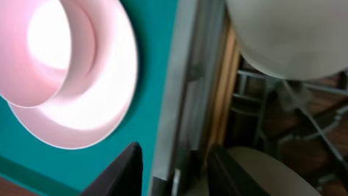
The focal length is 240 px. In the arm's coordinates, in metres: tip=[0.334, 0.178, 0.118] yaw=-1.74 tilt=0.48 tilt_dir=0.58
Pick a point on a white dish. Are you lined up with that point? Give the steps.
White dish: pixel (294, 1)
Where the gripper would land: (211, 109)
Offset right in the picture ≈ 0.043 m
Offset up in the picture ≈ 0.061 m
Picture right, in the arm's axes = (cos(yaw), sin(yaw)) = (cos(-1.74), sin(-1.74)) = (-0.168, -0.986)
Picture up, in the arm's axes = (-sin(yaw), cos(yaw)) = (0.986, -0.168)
Move = offset right × picture right + offset up × picture up = 0.043 × (-0.168, -0.986) + 0.061 × (0.986, -0.168) = (0.053, -0.053) m
New position = tip + move = (0.334, 0.178) + (0.053, -0.053) = (0.387, 0.125) m
Distance to move = √(0.053² + (-0.053)²) = 0.075 m
Lined up (within 0.02 m)? 0.075 ≥ 0.02, so no
